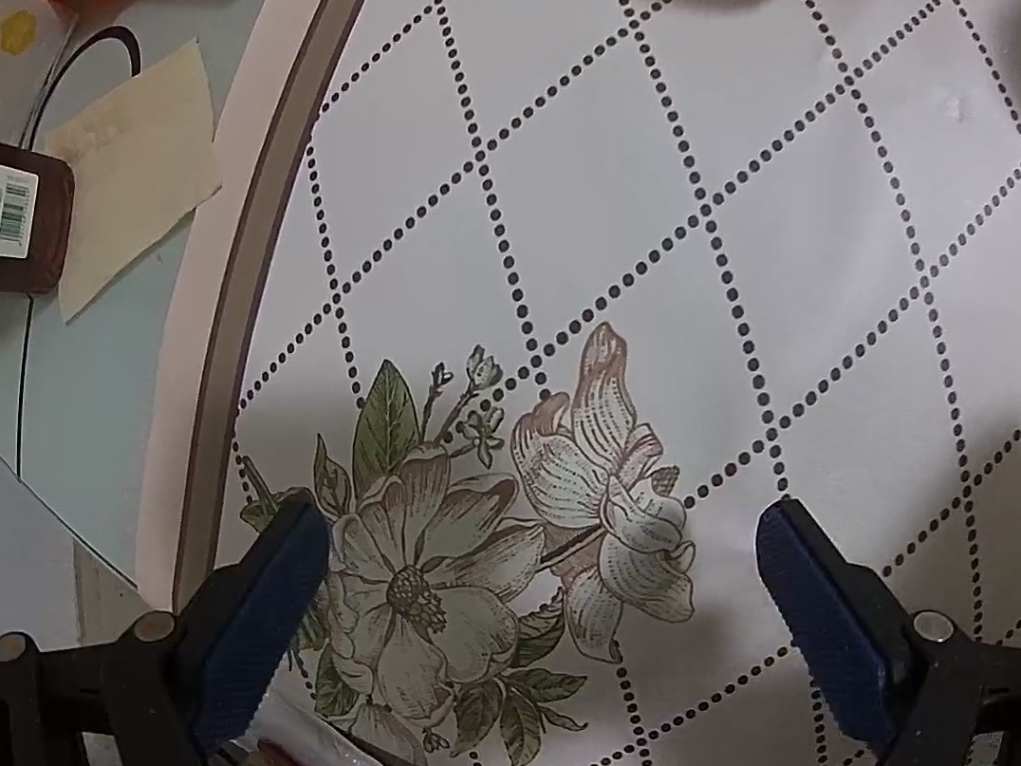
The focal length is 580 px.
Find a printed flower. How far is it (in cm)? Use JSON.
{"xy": [584, 459], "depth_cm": 15.9}
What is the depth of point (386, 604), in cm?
17.2
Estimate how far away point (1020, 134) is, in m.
0.130
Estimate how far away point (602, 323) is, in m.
0.159
